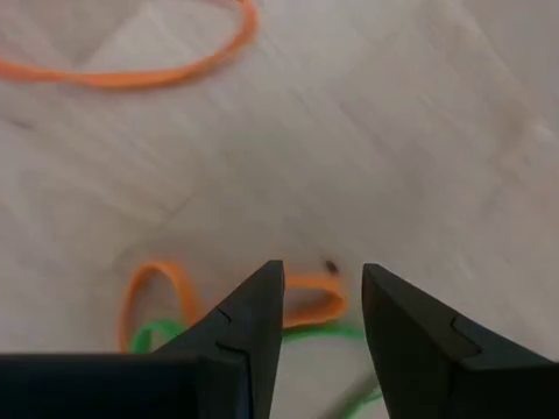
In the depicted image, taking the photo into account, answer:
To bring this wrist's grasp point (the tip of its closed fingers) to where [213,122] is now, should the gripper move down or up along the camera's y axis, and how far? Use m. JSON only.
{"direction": "up", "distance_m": 0.044}

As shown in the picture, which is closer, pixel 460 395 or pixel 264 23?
pixel 460 395

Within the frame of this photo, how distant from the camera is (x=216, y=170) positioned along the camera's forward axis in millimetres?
113

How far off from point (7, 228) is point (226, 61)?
0.08 metres

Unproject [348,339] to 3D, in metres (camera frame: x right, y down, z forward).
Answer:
(0.023, 0.043, 0.124)

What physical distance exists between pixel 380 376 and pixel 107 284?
0.08 metres

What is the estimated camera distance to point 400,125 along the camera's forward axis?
114 millimetres

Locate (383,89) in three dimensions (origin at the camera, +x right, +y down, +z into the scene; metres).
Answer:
(0.031, -0.036, 0.112)

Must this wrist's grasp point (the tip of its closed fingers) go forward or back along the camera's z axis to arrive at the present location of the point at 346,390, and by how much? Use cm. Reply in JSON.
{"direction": "forward", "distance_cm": 1.8}

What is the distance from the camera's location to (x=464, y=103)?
11.4 centimetres

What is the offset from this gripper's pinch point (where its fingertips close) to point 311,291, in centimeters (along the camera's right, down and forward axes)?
(-0.4, 0.7, 1.2)

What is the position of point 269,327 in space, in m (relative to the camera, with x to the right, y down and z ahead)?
(-0.002, 0.024, 0.075)

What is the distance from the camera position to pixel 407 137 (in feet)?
0.38

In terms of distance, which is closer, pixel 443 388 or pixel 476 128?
pixel 443 388

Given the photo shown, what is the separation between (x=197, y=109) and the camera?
0.360ft

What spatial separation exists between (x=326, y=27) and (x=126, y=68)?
0.06 m

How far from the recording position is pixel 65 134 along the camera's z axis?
10.9cm

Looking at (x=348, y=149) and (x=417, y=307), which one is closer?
(x=417, y=307)

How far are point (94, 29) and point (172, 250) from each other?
66 millimetres

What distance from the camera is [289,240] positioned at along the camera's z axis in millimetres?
118

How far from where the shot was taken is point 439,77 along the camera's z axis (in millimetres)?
112

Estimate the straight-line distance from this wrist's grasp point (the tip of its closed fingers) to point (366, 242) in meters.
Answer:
0.02

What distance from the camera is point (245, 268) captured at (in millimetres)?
118

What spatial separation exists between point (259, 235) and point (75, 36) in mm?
76
